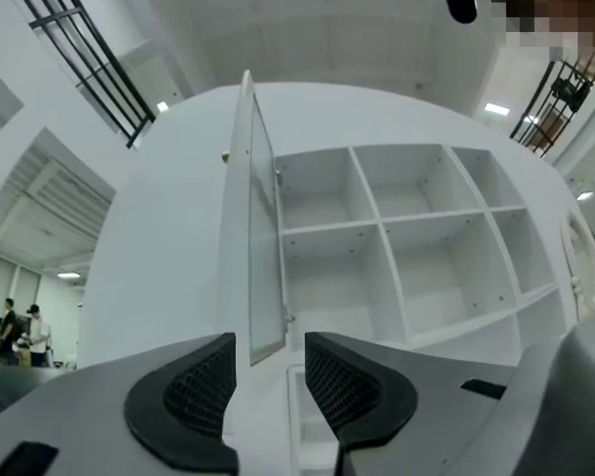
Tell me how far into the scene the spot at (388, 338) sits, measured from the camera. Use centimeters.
I'd estimate 45.9 cm.
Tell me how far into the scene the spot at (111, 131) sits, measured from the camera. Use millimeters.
975 mm from the camera.
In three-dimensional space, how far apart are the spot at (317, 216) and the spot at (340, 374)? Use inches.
My estimate is 28.8 in.
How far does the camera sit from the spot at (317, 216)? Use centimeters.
Depth: 78.1 cm.
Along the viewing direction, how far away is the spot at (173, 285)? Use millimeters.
That's 691 mm.
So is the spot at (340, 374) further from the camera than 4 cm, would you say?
Yes.
